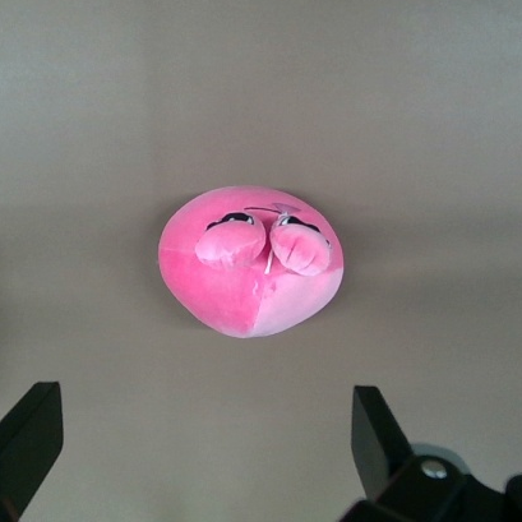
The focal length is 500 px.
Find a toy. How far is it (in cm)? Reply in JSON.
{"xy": [215, 259], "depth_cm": 38.9}
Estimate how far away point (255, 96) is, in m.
0.544
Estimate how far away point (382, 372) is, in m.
0.603
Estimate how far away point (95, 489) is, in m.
0.636
